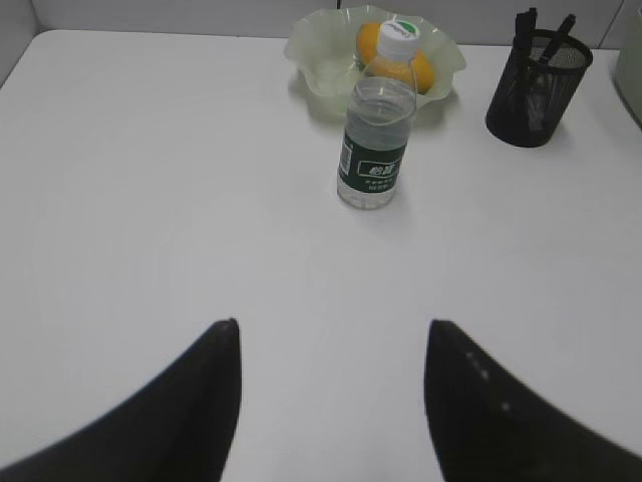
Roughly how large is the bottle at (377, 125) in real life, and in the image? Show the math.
Real size ≈ 17.1 cm
Edge pixels: (357, 207), (404, 22)
Apparent size = √((404 - 357)² + (207 - 22)²) = 191 px
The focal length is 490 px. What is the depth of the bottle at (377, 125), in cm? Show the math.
Depth = focal length × real size / apparent size = 490 × 17.1 / 191 = 43.9 cm
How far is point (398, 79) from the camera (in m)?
0.396
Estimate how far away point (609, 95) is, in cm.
65.3
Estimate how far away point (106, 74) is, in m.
0.592
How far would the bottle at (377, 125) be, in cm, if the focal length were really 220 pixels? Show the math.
Depth = focal length × real size / apparent size = 220 × 17.1 / 191 = 19.7 cm
